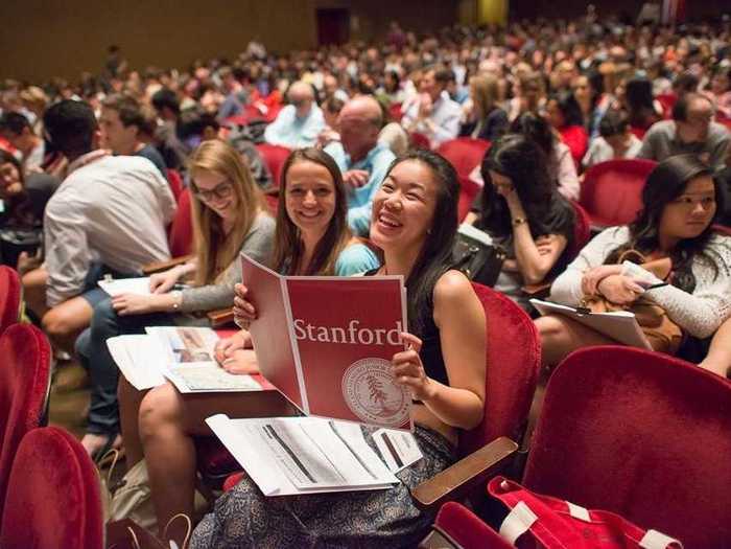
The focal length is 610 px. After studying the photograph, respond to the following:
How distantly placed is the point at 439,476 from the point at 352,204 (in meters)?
2.03

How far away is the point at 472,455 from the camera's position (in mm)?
1329

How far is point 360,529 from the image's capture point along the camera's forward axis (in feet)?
4.21

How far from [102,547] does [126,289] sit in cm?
165

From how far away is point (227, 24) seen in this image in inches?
627

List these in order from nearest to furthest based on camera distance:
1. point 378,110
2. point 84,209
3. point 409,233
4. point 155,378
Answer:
point 409,233
point 155,378
point 84,209
point 378,110

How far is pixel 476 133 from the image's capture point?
476cm

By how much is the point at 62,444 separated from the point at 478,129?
169 inches

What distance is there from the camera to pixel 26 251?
10.9 feet

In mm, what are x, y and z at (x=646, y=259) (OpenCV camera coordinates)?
(970, -50, 2115)

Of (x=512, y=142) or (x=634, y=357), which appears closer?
(x=634, y=357)

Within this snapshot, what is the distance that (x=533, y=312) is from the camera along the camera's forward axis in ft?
8.40

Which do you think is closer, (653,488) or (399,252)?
(653,488)

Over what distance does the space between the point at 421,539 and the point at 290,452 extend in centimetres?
35

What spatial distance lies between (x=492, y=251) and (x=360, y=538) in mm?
1270

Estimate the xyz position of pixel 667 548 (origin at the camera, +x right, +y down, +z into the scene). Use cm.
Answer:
(52, 47, 107)

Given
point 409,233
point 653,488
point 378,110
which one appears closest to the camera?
point 653,488

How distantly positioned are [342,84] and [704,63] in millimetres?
4962

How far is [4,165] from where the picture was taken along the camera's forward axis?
125 inches

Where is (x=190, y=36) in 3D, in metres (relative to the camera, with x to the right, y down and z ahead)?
(-4.38, -5.97, 15.38)

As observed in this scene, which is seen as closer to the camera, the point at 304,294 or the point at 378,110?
the point at 304,294

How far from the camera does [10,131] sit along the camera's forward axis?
421 centimetres

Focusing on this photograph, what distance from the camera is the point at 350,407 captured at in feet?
4.32
